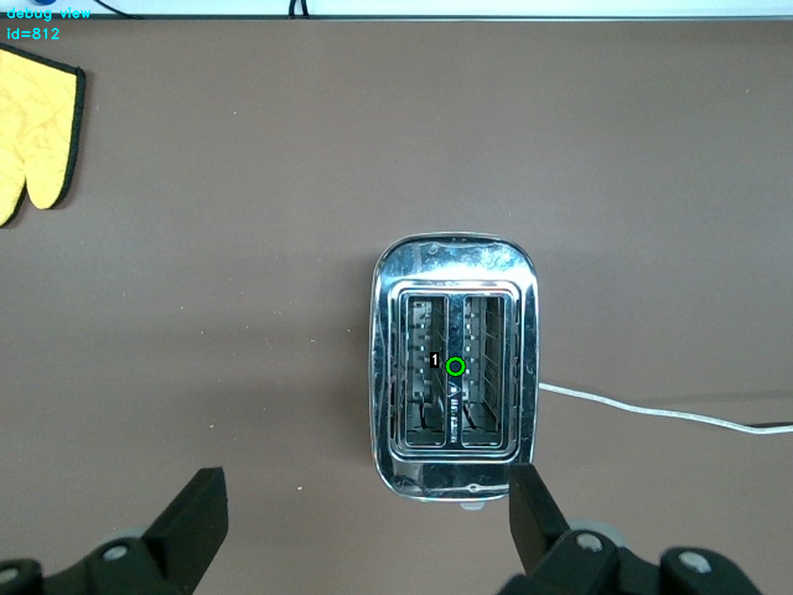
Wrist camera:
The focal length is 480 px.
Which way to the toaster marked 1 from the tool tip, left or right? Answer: right
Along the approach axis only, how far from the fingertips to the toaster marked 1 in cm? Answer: 27.4
